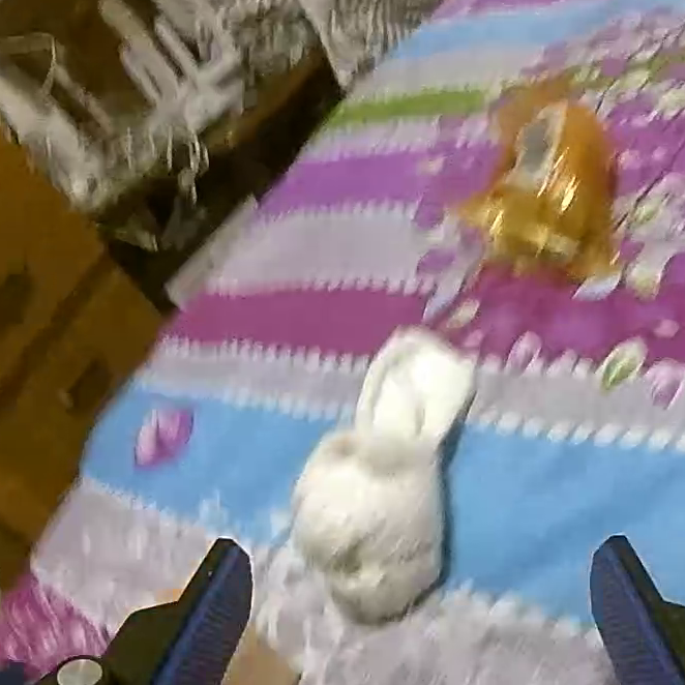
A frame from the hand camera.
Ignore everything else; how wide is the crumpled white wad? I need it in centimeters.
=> 4.1 centimetres
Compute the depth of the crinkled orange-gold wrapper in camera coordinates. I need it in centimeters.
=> 23.3 centimetres
